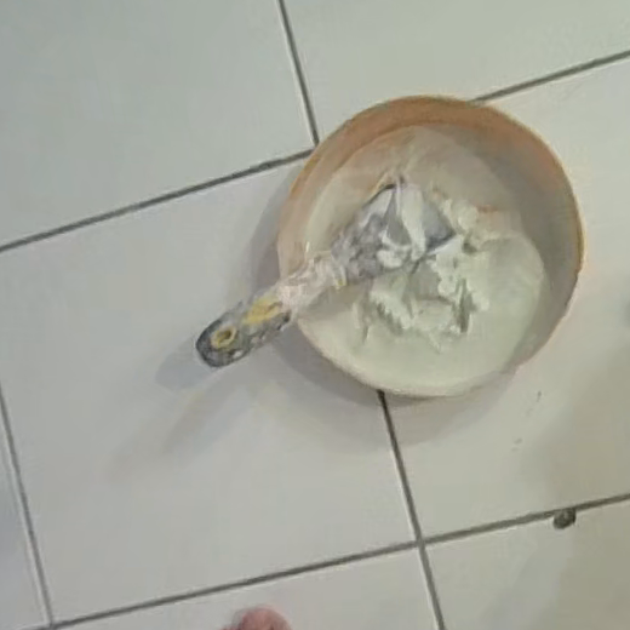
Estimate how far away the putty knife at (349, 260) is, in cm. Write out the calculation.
Opposite edges: (200, 358), (435, 201)
Actual size across the line of sight ≈ 19.0 cm
Size in the image = sqrt((435 - 200)^2 + (358 - 201)^2) = 283 px
Focal length ≈ 680 px
Depth = focal length * actual size / size in the image = 680 * 19.0 / 283 = 45.7 cm
